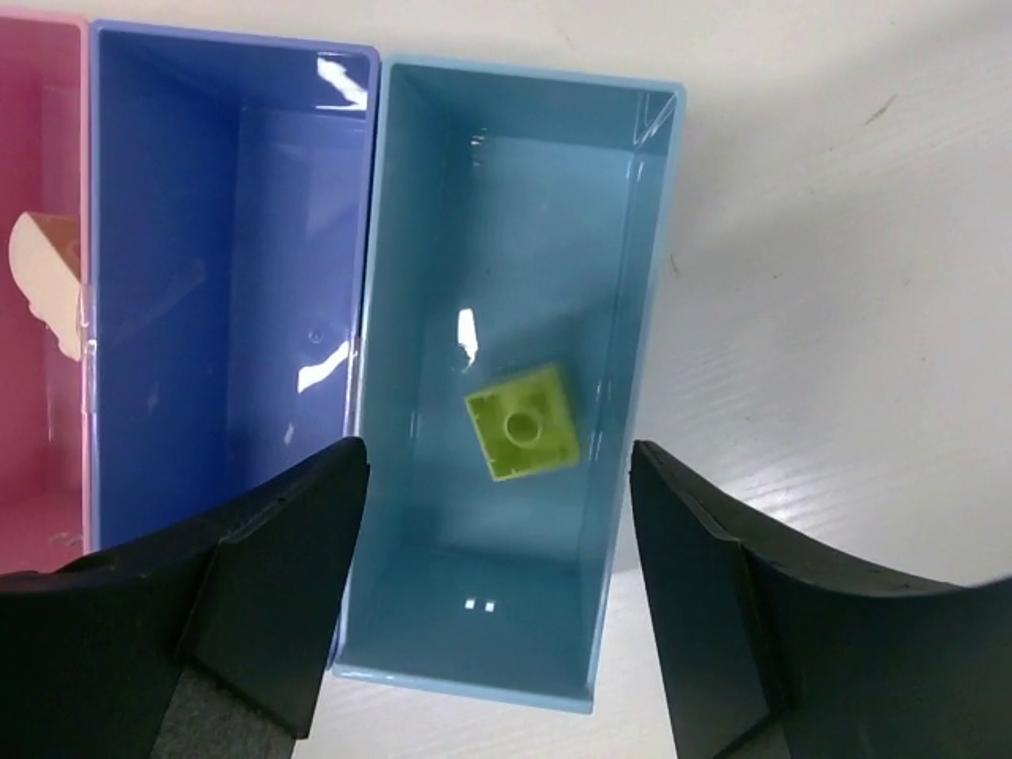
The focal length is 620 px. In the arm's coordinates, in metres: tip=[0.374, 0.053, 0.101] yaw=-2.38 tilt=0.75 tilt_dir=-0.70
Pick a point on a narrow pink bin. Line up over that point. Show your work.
Narrow pink bin: at (43, 56)
Going straight down, the gripper lands at: (520, 410)
Gap right in the image ≈ -0.143 m
Gap up in the image ≈ 0.109 m
Image right, in the arm's axes = (cos(yaw), sin(yaw)) = (cos(-2.38), sin(-2.38)) = (-0.724, -0.690)
Image up, in the arm's axes = (-sin(yaw), cos(yaw)) = (0.690, -0.724)
Move = gap right · image right + gap up · image up = -0.143 · (-0.724, -0.690) + 0.109 · (0.690, -0.724) = (0.179, 0.020) m
New position = tip + move = (0.374, 0.053) + (0.179, 0.020) = (0.553, 0.073) m
Distance to move = √(0.179² + 0.020²) = 0.180 m
Lined up already (within 0.02 m)? 0.180 ≥ 0.02, so no
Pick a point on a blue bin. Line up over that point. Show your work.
Blue bin: at (522, 193)
Going straight down, the gripper lands at: (520, 410)
Gap right in the image ≈ -0.002 m
Gap up in the image ≈ 0.074 m
Image right, in the arm's axes = (cos(yaw), sin(yaw)) = (cos(-2.38), sin(-2.38)) = (-0.724, -0.690)
Image up, in the arm's axes = (-sin(yaw), cos(yaw)) = (0.690, -0.724)
Move = gap right · image right + gap up · image up = -0.002 · (-0.724, -0.690) + 0.074 · (0.690, -0.724) = (0.053, -0.052) m
New position = tip + move = (0.374, 0.053) + (0.053, -0.052) = (0.427, 0.001) m
Distance to move = √(0.053² + (-0.052)²) = 0.074 m
Lined up already (within 0.02 m)? 0.074 ≥ 0.02, so no
